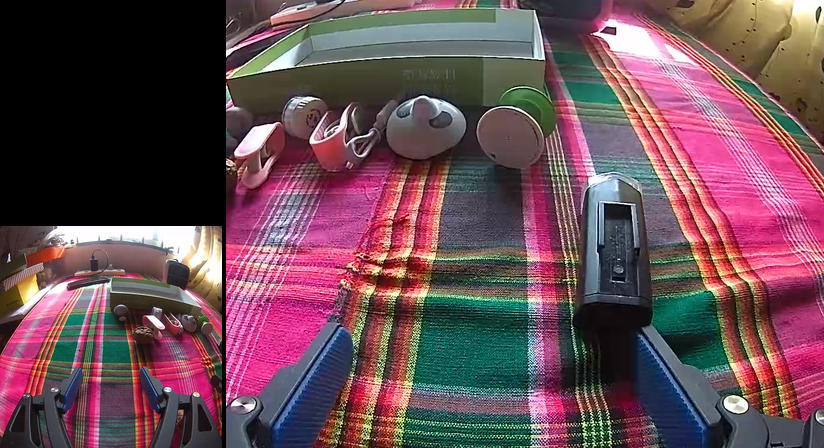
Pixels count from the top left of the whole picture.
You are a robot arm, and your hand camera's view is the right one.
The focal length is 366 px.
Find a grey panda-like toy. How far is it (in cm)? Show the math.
Pixel: (425, 126)
Endpoints: (387, 144), (458, 109)
Size in pixels = sqrt((458 - 387)^2 + (144 - 109)^2) = 79 px
Actual size ≈ 4.2 cm
Depth = focal length * actual size / size in pixels = 366 * 4.2 / 79 = 19.5 cm
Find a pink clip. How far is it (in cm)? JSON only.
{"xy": [258, 153], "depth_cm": 17.3}
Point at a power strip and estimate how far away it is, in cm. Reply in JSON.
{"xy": [350, 6], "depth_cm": 47.1}
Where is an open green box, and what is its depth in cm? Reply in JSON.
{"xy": [392, 70], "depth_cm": 21.0}
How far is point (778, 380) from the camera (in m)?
0.097
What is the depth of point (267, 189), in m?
0.177
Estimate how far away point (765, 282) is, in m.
0.123
